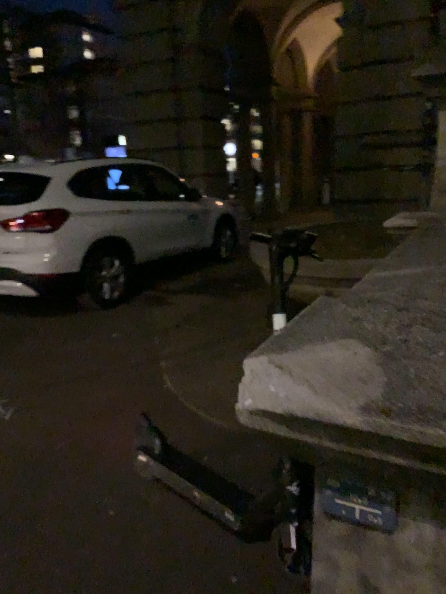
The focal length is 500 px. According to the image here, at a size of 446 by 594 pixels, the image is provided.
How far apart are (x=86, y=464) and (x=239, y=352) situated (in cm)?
157

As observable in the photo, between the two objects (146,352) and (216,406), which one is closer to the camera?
(216,406)

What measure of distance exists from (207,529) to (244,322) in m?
2.54

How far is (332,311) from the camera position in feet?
3.35

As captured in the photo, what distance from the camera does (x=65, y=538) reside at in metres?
1.91

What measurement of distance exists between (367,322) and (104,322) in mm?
3910

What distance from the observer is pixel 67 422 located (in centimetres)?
278

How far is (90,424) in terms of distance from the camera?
2746 millimetres

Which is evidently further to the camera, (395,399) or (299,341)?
(299,341)

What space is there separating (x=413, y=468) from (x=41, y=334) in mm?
4068

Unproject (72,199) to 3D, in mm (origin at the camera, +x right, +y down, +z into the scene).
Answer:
(-1466, -889, 4867)

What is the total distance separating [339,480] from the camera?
27.9 inches

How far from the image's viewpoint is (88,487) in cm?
220

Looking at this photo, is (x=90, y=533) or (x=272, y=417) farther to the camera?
(x=90, y=533)

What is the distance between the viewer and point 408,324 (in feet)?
2.92

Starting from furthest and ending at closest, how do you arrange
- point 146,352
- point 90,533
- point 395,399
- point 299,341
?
1. point 146,352
2. point 90,533
3. point 299,341
4. point 395,399

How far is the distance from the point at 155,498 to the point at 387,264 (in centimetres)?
139

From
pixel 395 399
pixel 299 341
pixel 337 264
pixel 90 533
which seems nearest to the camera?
pixel 395 399

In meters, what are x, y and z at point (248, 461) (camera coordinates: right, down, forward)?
(0.13, 0.81, 2.35)

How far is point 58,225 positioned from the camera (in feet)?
15.1

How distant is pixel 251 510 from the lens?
1.80 m

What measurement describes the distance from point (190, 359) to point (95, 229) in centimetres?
204

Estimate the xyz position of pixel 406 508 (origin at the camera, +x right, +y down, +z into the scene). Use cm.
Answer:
(25, 30, 68)
